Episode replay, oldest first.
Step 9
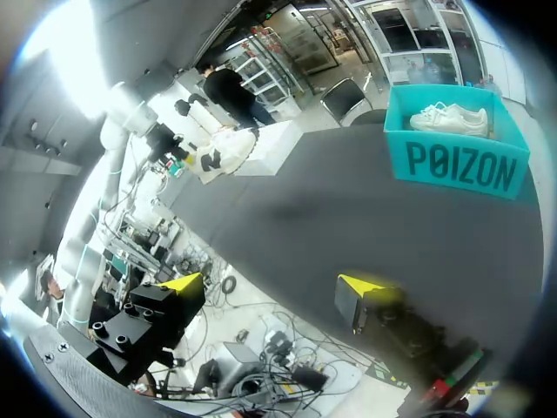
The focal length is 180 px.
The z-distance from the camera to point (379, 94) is 1.98m.
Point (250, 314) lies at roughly 1.35m from the camera.
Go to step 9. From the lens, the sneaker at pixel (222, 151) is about 0.48m away.
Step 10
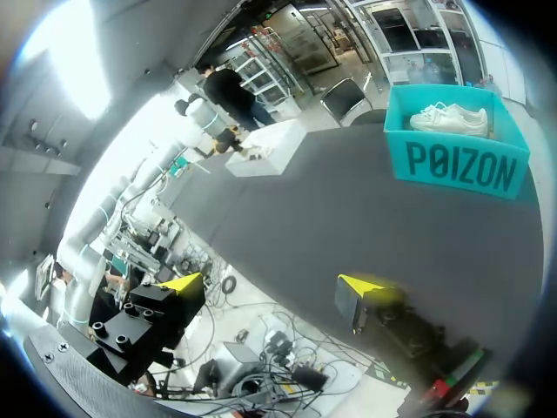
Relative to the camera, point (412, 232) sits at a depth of 0.32m.
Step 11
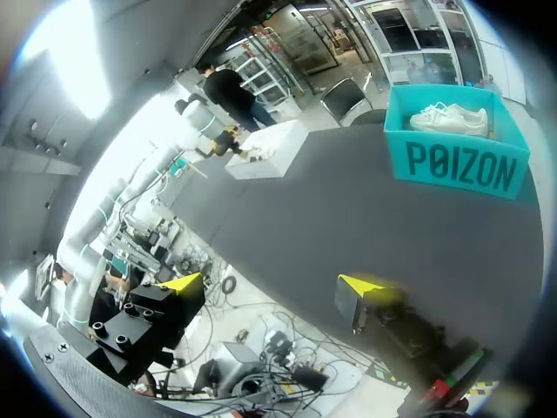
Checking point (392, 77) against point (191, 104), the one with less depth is point (191, 104).
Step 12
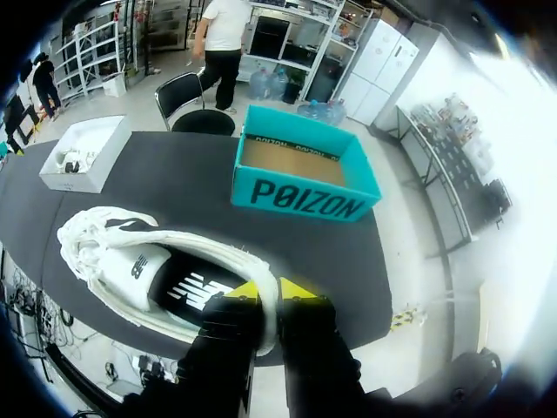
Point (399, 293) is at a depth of 1.35m.
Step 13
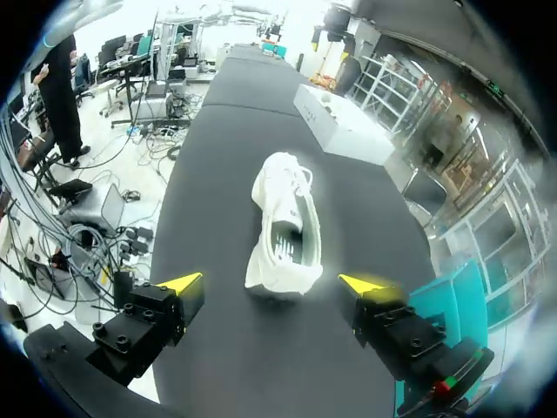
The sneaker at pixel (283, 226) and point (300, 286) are 0.08m apart.
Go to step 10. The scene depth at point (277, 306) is 1.25m.
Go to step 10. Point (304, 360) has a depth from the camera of 0.79m.
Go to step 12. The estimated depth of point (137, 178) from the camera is 0.46m.
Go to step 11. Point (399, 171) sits 0.39m from the camera.
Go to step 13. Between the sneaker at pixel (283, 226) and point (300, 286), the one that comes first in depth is point (300, 286).
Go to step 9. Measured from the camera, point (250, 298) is 1.45m away.
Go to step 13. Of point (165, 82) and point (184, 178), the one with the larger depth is point (165, 82).
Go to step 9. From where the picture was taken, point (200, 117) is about 4.33m away.
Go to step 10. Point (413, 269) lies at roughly 0.28m from the camera.
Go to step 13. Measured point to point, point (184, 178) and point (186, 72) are 3.12m apart.
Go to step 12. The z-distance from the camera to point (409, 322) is 1.21m.
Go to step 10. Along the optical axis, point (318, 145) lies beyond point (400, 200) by 0.34m.
